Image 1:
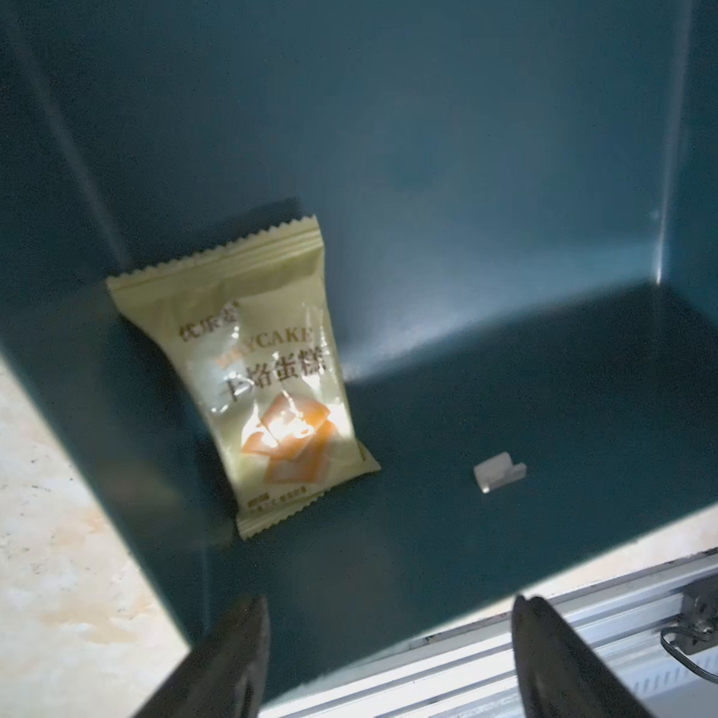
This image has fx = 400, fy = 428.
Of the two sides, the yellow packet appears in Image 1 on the left.
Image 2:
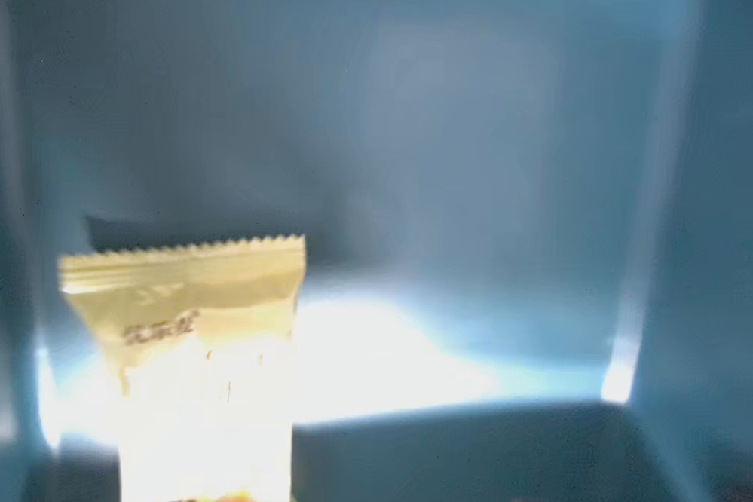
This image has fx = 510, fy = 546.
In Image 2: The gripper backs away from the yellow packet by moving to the right.
